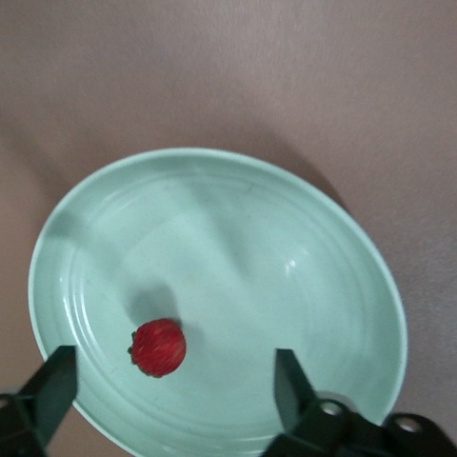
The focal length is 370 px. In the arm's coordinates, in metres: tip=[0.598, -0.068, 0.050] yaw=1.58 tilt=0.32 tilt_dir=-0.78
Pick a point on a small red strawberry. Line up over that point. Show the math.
Small red strawberry: pixel (156, 351)
Spot straight below the gripper: (202, 312)
Gap right in the image ≈ -0.020 m
Gap up in the image ≈ -0.013 m
Image right, in the arm's axes = (cos(yaw), sin(yaw)) = (cos(1.58), sin(1.58)) = (-0.009, 1.000)
Image up, in the arm's axes = (-sin(yaw), cos(yaw)) = (-1.000, -0.009)
Move = gap right · image right + gap up · image up = -0.020 · (-0.009, 1.000) + (-0.013) · (-1.000, -0.009) = (0.013, -0.020) m
New position = tip + move = (0.598, -0.068) + (0.013, -0.020) = (0.611, -0.088) m
Distance to move = √(0.013² + (-0.020)²) = 0.024 m
Lined up to begin with (within 0.02 m)? 0.024 ≥ 0.02, so no
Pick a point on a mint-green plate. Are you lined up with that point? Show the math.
Mint-green plate: pixel (213, 240)
Spot straight below the gripper: (202, 312)
Gap right in the image ≈ 0.007 m
Gap up in the image ≈ 0.045 m
Image right, in the arm's axes = (cos(yaw), sin(yaw)) = (cos(1.58), sin(1.58)) = (-0.009, 1.000)
Image up, in the arm's axes = (-sin(yaw), cos(yaw)) = (-1.000, -0.009)
Move = gap right · image right + gap up · image up = 0.007 · (-0.009, 1.000) + 0.045 · (-1.000, -0.009) = (-0.045, 0.007) m
New position = tip + move = (0.598, -0.068) + (-0.045, 0.007) = (0.553, -0.061) m
Distance to move = √((-0.045)² + 0.007²) = 0.046 m
Lined up (within 0.02 m)? 0.046 ≥ 0.02, so no
